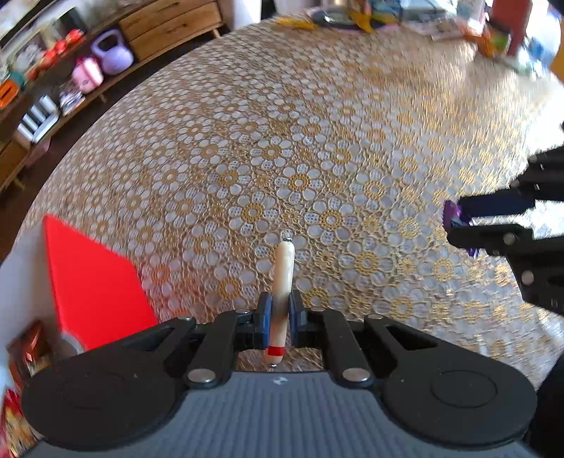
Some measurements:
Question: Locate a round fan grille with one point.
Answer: No round fan grille in view, so I can't say.

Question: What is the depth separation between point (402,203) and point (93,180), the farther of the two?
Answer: The offset in depth of point (93,180) relative to point (402,203) is 65 millimetres.

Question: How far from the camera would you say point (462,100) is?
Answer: Looking through the camera, point (462,100) is about 248 millimetres away.

